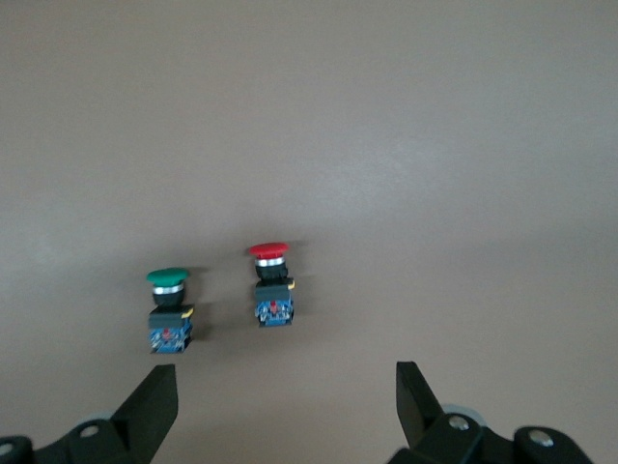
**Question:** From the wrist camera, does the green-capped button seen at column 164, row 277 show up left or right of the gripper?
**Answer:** left

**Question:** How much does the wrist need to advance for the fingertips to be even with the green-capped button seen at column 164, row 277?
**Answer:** 193 mm

